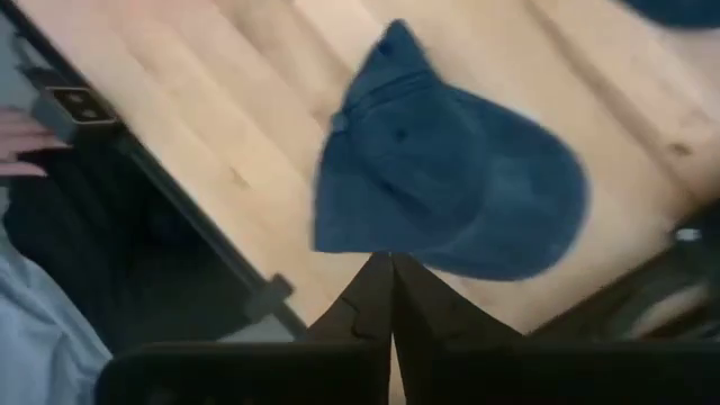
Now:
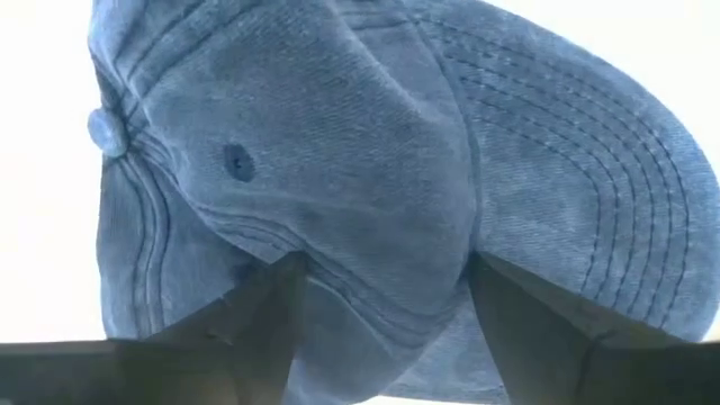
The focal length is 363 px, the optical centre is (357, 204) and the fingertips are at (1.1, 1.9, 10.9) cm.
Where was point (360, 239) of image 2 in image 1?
[437, 171]
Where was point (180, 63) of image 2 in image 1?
[392, 99]
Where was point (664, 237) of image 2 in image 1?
[566, 193]
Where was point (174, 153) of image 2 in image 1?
[374, 129]
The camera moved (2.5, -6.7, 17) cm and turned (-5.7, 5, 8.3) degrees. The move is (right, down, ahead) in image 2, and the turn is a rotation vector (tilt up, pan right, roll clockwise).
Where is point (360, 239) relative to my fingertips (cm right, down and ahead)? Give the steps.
Same point in image 1: (437, 171)
Lens distortion: small
With the camera's turn undone = (437, 171) rotated by (5.7, -5, -8.3) degrees = (397, 126)
Parallax in y = 126 - 239 = -113 px
Pixels from centre = 126 - 204 = -78 px
Depth = (focal length × move down - pixels from centre × move ahead) / parallax = (363 × (-6.7) - (-78) × 17) / (-113) = (-2432.1 - (-1326)) / (-113) = -1106.1 / (-113) = 9.8 cm
Right of the camera = (x - centre x) × depth / focal length = (360 - 357) × 9.8 / 363 = 0.1 cm
Down from the camera = (y - centre y) × depth / focal length = (239 - 204) × 9.8 / 363 = 0.9 cm
From the fingertips = (right, down, depth) - fingertips = (0.1, 0.9, 9.8) - (1.1, 1.9, 10.9) = (-1.0, -1.0, -1.1) cm
Between the fingers? maybe
